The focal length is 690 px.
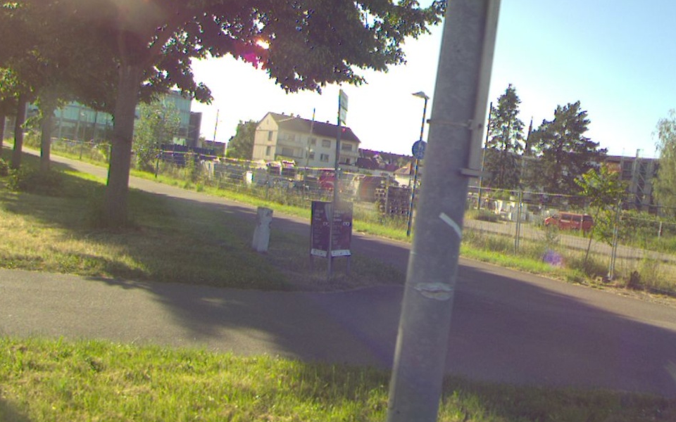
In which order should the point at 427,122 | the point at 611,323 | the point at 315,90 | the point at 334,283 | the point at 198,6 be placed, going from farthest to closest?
the point at 315,90 > the point at 198,6 > the point at 334,283 > the point at 611,323 > the point at 427,122

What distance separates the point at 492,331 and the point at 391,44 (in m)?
5.86

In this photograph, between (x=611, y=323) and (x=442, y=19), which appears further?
(x=611, y=323)

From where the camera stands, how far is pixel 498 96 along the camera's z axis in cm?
243

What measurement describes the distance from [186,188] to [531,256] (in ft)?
86.4

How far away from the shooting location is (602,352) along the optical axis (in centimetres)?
800

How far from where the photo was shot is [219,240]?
14.8 metres

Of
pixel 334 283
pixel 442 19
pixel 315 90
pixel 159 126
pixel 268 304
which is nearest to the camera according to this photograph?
pixel 442 19

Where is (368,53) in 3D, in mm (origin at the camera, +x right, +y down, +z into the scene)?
(574, -2742, 12546)

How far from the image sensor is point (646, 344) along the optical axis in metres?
8.78

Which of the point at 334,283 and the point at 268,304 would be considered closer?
the point at 268,304

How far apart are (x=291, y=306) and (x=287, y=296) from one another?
2.44 ft

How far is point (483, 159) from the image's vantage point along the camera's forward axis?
2577 millimetres

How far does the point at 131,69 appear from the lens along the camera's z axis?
45.5 feet

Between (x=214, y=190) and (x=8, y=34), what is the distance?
17537 millimetres

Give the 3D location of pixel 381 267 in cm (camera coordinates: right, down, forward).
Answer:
(88, 106, 1355)

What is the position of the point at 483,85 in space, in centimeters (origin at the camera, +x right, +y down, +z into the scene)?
(54, -45, 252)

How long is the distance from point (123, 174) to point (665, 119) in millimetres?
66495

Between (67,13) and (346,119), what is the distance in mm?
5445

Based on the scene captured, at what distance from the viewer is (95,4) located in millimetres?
13201

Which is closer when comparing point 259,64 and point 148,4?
point 148,4

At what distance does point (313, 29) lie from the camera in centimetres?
1217

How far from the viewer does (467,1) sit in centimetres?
250
